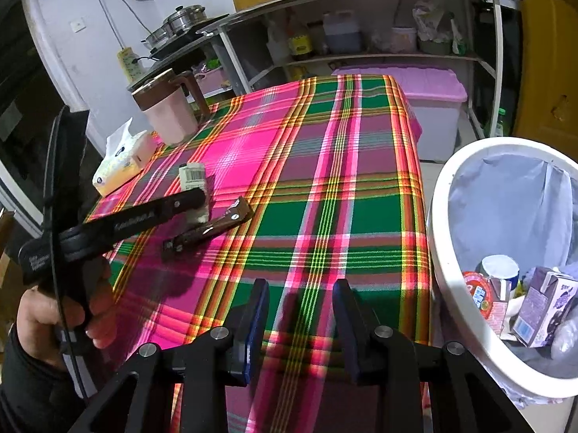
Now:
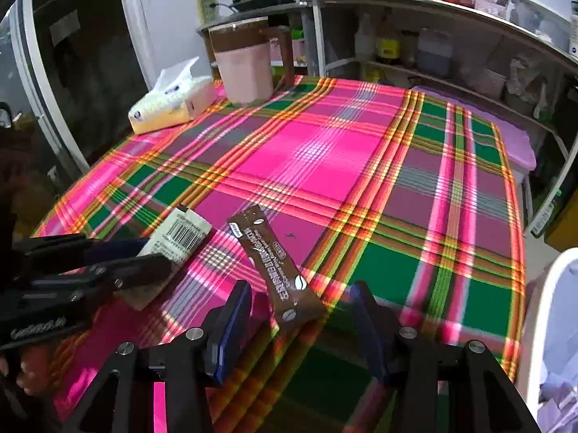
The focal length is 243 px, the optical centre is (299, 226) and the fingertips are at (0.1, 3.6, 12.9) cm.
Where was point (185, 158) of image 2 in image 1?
[144, 199]
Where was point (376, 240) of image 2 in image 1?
[273, 200]
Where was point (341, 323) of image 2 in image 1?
[254, 261]
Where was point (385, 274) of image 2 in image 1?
[282, 220]
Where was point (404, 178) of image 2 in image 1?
[295, 150]
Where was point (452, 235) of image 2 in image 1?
[335, 175]
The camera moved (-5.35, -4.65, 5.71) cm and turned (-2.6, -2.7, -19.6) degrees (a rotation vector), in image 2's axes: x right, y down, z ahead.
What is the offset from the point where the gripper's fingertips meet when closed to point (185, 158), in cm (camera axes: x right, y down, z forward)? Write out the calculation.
Same point in image 1: (144, 199)
Lens distortion: too large to triangulate
Depth by eye ≈ 25.4 cm
Right of the camera ≈ -13.2 cm
Down from the camera ≈ -8.0 cm
From the fingertips = (right, down, depth) - fingertips = (-13.2, -8.0, 25.4) - (0.1, 3.6, 12.9) = (-13.3, -11.6, 12.5) cm
If I closed now, would that point be between the fingertips? no
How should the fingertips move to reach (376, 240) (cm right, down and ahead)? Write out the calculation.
Same point in image 1: (273, 200)
Lens distortion: small
Corrected for the turn = (273, 200) rotated by (2.6, 2.7, 19.6) degrees = (296, 184)
Disparity in x = 296 - 376 = -80 px
Pixels from centre = 296 - 299 = -3 px
Depth = (focal length × move right - pixels from centre × move ahead) / disparity = (243 × (-5.35) - (-3) × 5.71) / (-80) = (-1300.05 - (-17.13)) / (-80) = -1282.92 / (-80) = 16.0 cm
Right of the camera ≈ 5.3 cm
Down from the camera ≈ 0.9 cm
From the fingertips = (right, down, depth) - fingertips = (5.3, 0.9, 16.0) - (0.1, 3.6, 12.9) = (5.2, -2.7, 3.1) cm
If I closed now, would that point be between the fingertips? no
